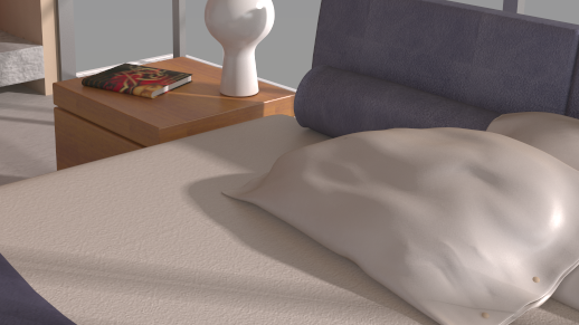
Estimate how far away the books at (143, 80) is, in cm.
336.0
